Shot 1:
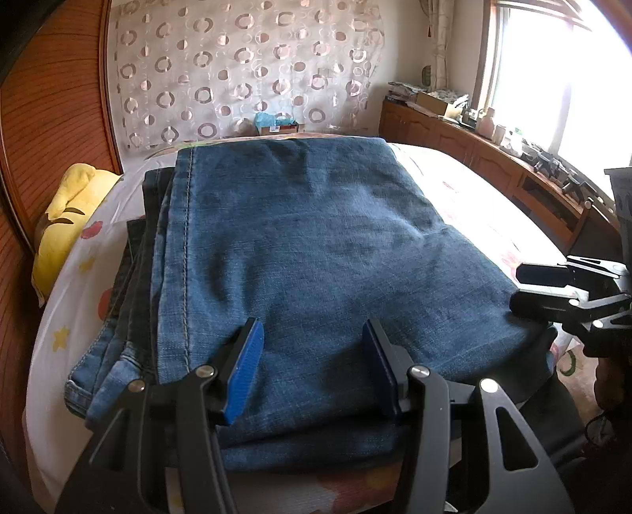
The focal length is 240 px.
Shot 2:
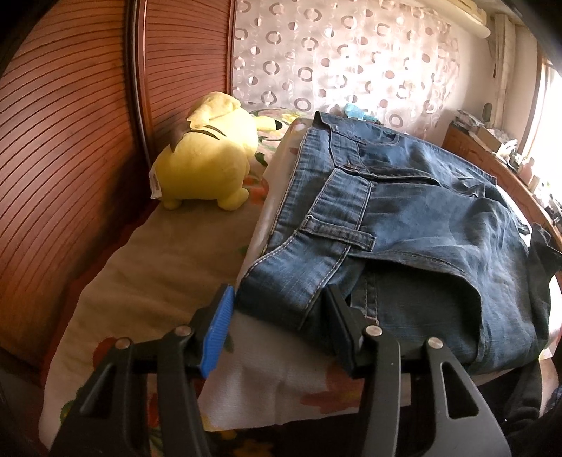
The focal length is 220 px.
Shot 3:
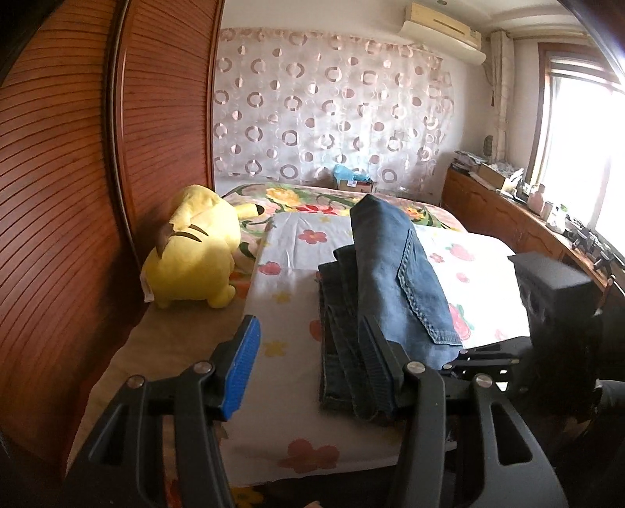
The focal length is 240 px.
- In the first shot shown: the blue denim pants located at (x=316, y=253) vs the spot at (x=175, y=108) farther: the spot at (x=175, y=108)
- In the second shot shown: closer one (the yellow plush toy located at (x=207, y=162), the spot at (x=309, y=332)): the spot at (x=309, y=332)
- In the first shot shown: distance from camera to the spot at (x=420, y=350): 11.1 centimeters
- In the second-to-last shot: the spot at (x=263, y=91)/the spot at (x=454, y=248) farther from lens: the spot at (x=263, y=91)
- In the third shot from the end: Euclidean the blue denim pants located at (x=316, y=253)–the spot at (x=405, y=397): 10.3 centimeters
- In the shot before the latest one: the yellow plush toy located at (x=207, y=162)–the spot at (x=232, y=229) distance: 15.7 centimeters
